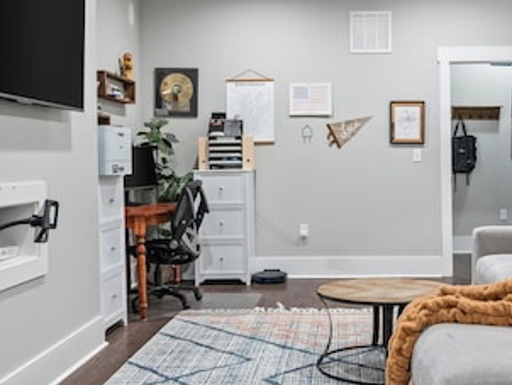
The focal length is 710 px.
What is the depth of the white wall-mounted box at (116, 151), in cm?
427.3
